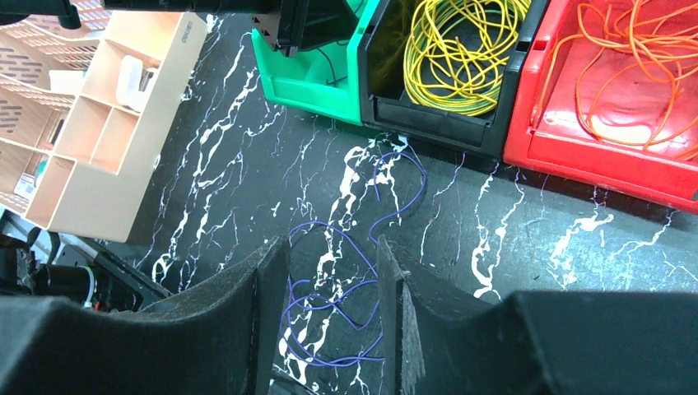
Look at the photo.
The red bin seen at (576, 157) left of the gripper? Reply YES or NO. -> NO
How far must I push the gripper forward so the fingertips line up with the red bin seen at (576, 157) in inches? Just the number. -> 3
